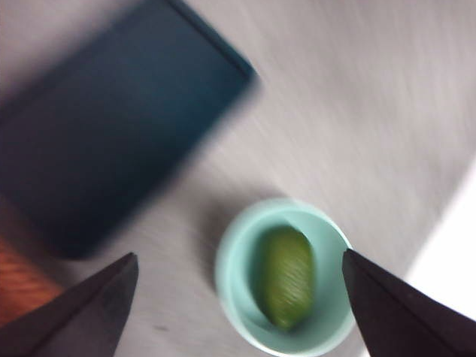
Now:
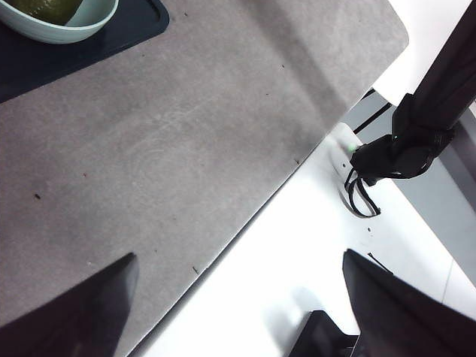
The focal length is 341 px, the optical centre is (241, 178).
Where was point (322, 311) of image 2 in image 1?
out of view
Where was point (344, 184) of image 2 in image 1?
out of view
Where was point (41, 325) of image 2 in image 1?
on the gripper
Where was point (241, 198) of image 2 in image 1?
hidden
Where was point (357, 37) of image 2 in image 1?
out of view
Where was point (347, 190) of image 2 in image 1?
out of view
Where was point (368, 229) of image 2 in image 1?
out of view
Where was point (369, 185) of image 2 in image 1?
out of view
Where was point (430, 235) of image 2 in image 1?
out of view
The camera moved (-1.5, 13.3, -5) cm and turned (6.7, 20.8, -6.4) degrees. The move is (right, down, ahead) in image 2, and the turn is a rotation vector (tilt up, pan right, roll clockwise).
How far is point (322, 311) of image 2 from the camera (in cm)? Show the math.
Same point in image 1: out of view, so can't triangulate
Depth by eye ~ 41.8 cm
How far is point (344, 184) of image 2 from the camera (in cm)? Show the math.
Same point in image 1: out of view, so can't triangulate
Depth by eye ~ 53.1 cm
